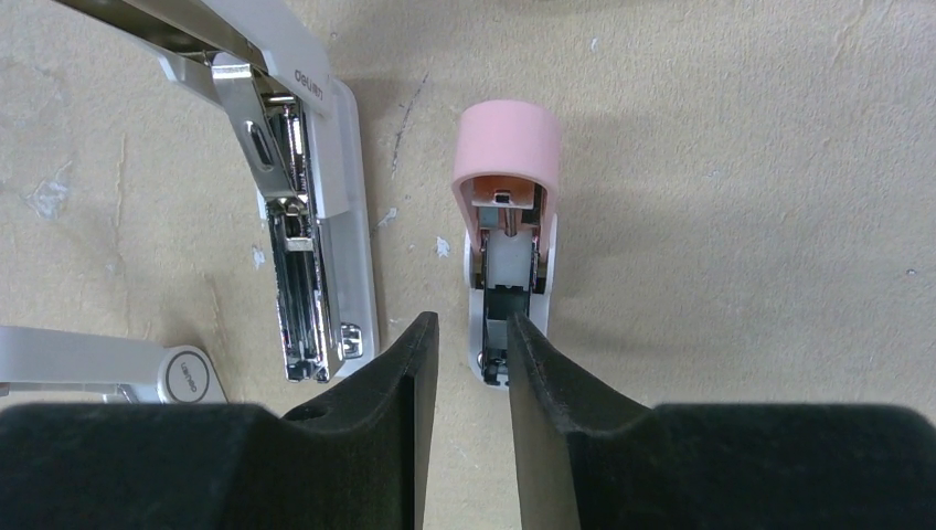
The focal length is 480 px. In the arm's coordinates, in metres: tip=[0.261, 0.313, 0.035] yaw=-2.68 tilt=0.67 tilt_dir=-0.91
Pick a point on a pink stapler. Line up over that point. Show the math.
Pink stapler: at (504, 179)
Where the gripper would land: (475, 314)
Gap right in the picture ≈ 0.015 m
Gap up in the picture ≈ 0.045 m
Picture right, in the arm's axes = (cos(yaw), sin(yaw)) = (cos(-2.68), sin(-2.68)) = (-0.895, -0.445)
Picture up, in the arm's axes = (-sin(yaw), cos(yaw)) = (0.445, -0.895)
Move = gap right · picture right + gap up · picture up = 0.015 · (-0.895, -0.445) + 0.045 · (0.445, -0.895) = (0.007, -0.047) m
Goal = tip + move = (0.261, 0.313) + (0.007, -0.047) = (0.268, 0.266) m
Length of the move = √(0.007² + (-0.047)²) = 0.048 m
Lined up to begin with (within 0.02 m)? 0.048 ≥ 0.02, so no
